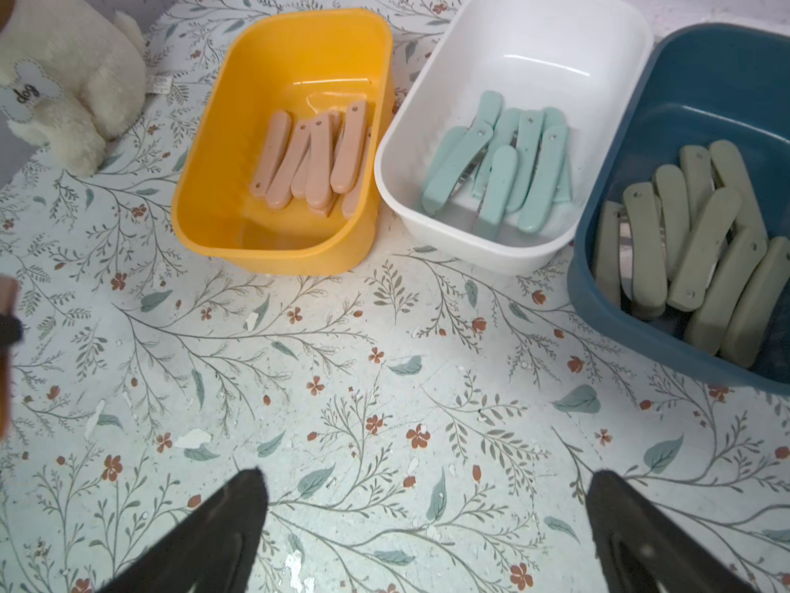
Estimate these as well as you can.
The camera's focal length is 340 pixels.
If the gripper moves 20 centimeters in the direction it points, is it still short of the white box at x=540, y=47, or not?
Yes
Distance of the yellow box at x=282, y=36 from the gripper fingertips? A rough figure will do.
42 centimeters
What move in the gripper's own frame would carry the fingertips to the blue box at x=788, y=79? A rough figure will do.
28 centimeters right, 11 centimeters up, 25 centimeters forward
What move in the plane at right angles to the fingers makes the tool tip face the white box at x=540, y=47 head-on? A rough figure will do.
11 centimeters right, 14 centimeters up
